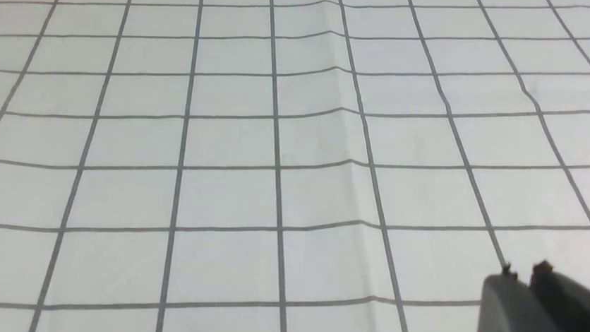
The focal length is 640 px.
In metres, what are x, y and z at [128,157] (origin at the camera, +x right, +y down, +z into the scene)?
(-0.083, -0.004, 0.318)

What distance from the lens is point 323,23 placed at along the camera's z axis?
423mm

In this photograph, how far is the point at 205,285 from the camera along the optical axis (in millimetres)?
263

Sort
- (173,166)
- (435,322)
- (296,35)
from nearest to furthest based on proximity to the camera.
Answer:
(435,322) < (173,166) < (296,35)

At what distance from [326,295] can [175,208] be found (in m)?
0.082

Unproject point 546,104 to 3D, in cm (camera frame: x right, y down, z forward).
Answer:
(14.1, -3.5, 36.5)

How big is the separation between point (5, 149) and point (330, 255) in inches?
6.77

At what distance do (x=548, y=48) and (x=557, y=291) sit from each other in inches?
13.39

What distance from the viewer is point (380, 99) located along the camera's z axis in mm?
363

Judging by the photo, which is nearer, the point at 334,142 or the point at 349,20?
the point at 334,142

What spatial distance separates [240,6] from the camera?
436mm

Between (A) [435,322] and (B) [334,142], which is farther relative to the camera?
(B) [334,142]

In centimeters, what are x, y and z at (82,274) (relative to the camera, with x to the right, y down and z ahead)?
(-8.8, 4.5, 26.4)

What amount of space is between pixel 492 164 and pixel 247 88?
0.458 feet

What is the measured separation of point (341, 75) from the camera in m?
0.378

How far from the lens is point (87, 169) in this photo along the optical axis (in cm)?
31.1

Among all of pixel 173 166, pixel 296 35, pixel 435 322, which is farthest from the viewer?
pixel 296 35

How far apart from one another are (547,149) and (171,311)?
20.8 cm

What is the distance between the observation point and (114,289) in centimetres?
25.9

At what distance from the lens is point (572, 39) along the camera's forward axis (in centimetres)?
41.7

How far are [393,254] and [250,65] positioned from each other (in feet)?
0.525

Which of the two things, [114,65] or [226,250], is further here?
[114,65]

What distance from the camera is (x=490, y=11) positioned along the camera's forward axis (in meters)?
0.442
